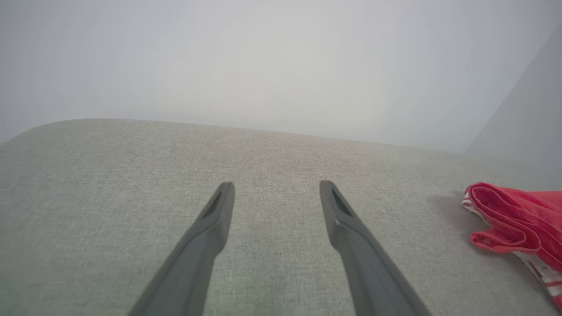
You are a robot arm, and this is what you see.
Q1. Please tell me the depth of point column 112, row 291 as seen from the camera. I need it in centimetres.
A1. ~13.5 centimetres

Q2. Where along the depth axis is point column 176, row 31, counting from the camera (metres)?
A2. ~0.401 metres

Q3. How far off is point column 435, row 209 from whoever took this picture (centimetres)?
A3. ~24.2 centimetres

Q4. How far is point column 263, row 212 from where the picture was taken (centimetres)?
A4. ~20.3 centimetres

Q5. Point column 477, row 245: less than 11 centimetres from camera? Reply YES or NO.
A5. NO

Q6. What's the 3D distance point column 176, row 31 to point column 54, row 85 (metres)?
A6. ~0.284 metres

